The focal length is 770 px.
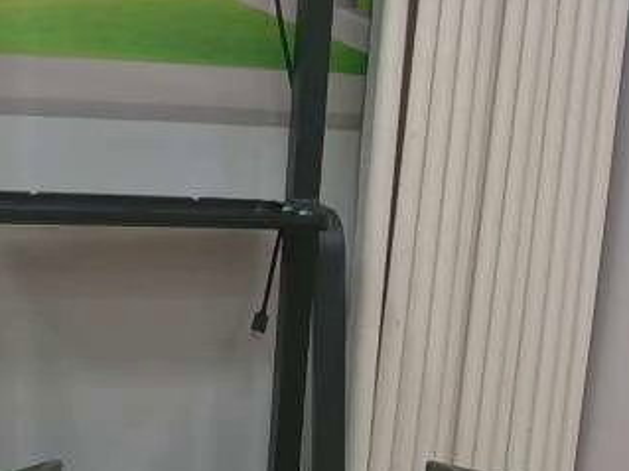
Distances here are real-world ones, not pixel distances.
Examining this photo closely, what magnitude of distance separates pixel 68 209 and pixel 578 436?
922 millimetres

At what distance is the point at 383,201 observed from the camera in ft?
3.758

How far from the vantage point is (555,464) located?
4.175ft

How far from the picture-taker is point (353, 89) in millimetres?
1252

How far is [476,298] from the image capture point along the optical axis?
119.5cm

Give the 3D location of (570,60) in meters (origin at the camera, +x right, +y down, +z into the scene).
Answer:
(0.362, -0.248, 1.187)

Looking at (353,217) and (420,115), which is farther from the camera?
(353,217)

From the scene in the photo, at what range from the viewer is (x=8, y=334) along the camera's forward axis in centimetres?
114.6

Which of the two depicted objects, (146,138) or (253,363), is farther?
(253,363)

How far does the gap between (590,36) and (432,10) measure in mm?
244

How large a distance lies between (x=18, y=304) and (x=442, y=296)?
2.112ft

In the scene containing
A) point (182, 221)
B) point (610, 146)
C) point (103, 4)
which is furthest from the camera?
point (610, 146)

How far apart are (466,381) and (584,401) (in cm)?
23.5

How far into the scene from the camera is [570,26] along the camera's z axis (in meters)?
1.181

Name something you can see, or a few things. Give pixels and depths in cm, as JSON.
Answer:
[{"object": "TV stand", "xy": [121, 215], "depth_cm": 88.7}]

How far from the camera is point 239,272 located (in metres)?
1.238

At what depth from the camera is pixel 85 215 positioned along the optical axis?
87.1 centimetres

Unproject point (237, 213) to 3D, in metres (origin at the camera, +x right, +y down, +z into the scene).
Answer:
(-0.094, -0.025, 0.932)
